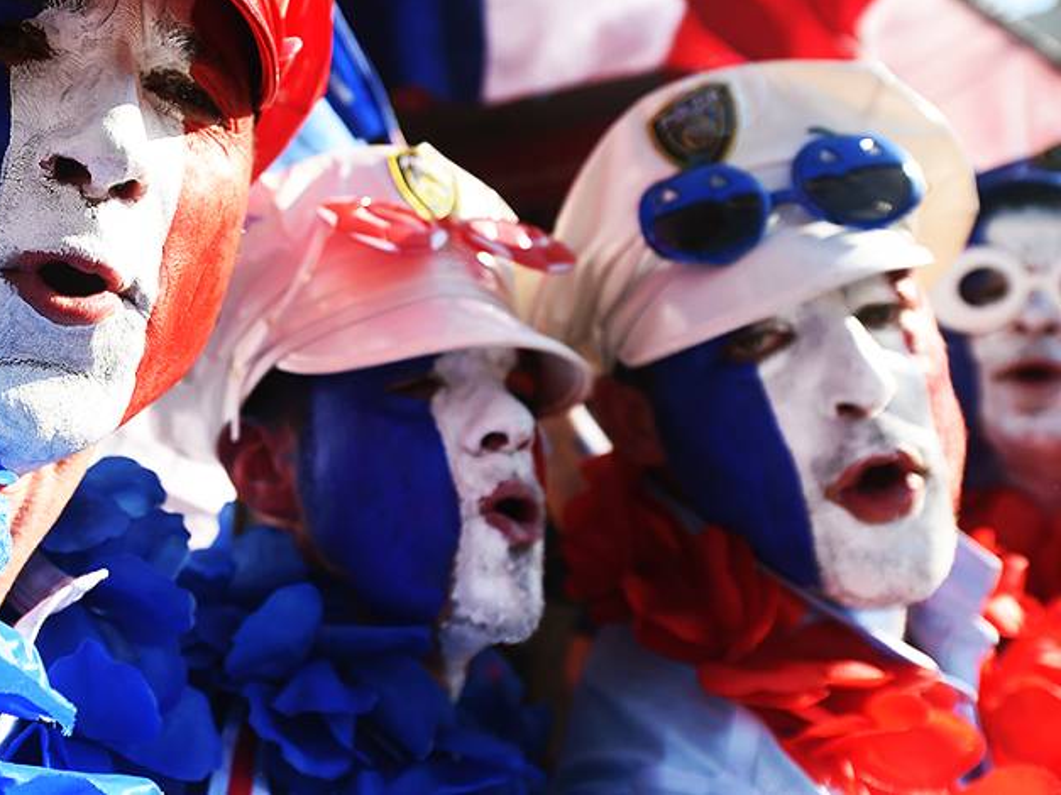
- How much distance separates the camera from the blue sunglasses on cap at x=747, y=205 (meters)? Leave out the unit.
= 1.170
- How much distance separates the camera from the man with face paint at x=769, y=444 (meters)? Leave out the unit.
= 1.156
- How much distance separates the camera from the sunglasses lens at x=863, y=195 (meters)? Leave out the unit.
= 1.167
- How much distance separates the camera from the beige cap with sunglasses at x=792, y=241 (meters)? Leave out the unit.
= 1.164
